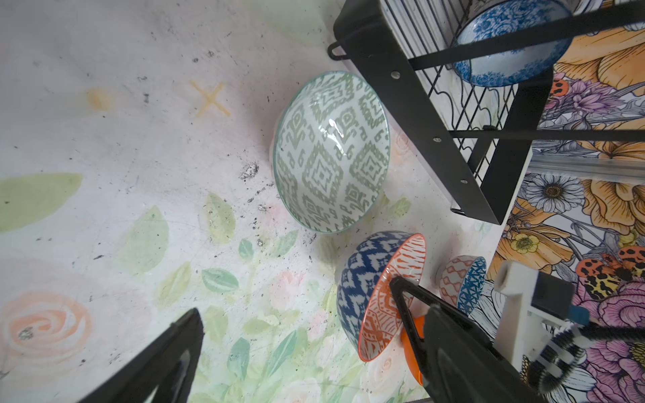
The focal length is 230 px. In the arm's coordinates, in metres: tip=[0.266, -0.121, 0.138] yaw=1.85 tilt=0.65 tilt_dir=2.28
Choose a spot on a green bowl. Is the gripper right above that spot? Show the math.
Green bowl: at (331, 151)
Spot straight below the gripper: (227, 230)
Error right in the image ≈ 0.102 m
Error up in the image ≈ 0.061 m
Image right, in the arm's axes = (cos(yaw), sin(yaw)) = (cos(1.85), sin(1.85)) = (-0.276, 0.961)
Image up, in the arm's axes = (-sin(yaw), cos(yaw)) = (-0.961, -0.276)
Move = error right * image right + error up * image up = 0.102 * (-0.276, 0.961) + 0.061 * (-0.961, -0.276) = (-0.087, 0.081) m
Goal = tip + move = (0.266, -0.121) + (-0.087, 0.081) = (0.179, -0.040) m
Distance to move = sqrt((-0.087)^2 + 0.081^2) = 0.119 m
Lined up (within 0.02 m)? 0.119 >= 0.02, so no
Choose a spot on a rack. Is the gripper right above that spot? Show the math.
Rack: at (436, 115)
Spot straight below the gripper: (227, 230)
Error right in the image ≈ 0.184 m
Error up in the image ≈ 0.094 m
Image right, in the arm's axes = (cos(yaw), sin(yaw)) = (cos(1.85), sin(1.85)) = (-0.276, 0.961)
Image up, in the arm's axes = (-sin(yaw), cos(yaw)) = (-0.961, -0.276)
Move = error right * image right + error up * image up = 0.184 * (-0.276, 0.961) + 0.094 * (-0.961, -0.276) = (-0.141, 0.151) m
Goal = tip + move = (0.266, -0.121) + (-0.141, 0.151) = (0.125, 0.030) m
Distance to move = sqrt((-0.141)^2 + 0.151^2) = 0.207 m
Lined up (within 0.02 m)? 0.207 >= 0.02, so no
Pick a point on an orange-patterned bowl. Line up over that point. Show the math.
Orange-patterned bowl: at (376, 314)
Spot straight below the gripper: (227, 230)
Error right in the image ≈ 0.133 m
Error up in the image ≈ -0.101 m
Image right, in the arm's axes = (cos(yaw), sin(yaw)) = (cos(1.85), sin(1.85)) = (-0.276, 0.961)
Image up, in the arm's axes = (-sin(yaw), cos(yaw)) = (-0.961, -0.276)
Move = error right * image right + error up * image up = 0.133 * (-0.276, 0.961) + (-0.101) * (-0.961, -0.276) = (0.060, 0.156) m
Goal = tip + move = (0.266, -0.121) + (0.060, 0.156) = (0.326, 0.035) m
Distance to move = sqrt(0.060^2 + 0.156^2) = 0.167 m
Lined up already (within 0.02 m)? 0.167 >= 0.02, so no
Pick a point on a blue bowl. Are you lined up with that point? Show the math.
Blue bowl: at (506, 66)
Spot straight below the gripper: (227, 230)
Error right in the image ≈ 0.379 m
Error up in the image ≈ 0.168 m
Image right, in the arm's axes = (cos(yaw), sin(yaw)) = (cos(1.85), sin(1.85)) = (-0.276, 0.961)
Image up, in the arm's axes = (-sin(yaw), cos(yaw)) = (-0.961, -0.276)
Move = error right * image right + error up * image up = 0.379 * (-0.276, 0.961) + 0.168 * (-0.961, -0.276) = (-0.266, 0.318) m
Goal = tip + move = (0.266, -0.121) + (-0.266, 0.318) = (0.000, 0.197) m
Distance to move = sqrt((-0.266)^2 + 0.318^2) = 0.415 m
Lined up (within 0.02 m)? 0.415 >= 0.02, so no
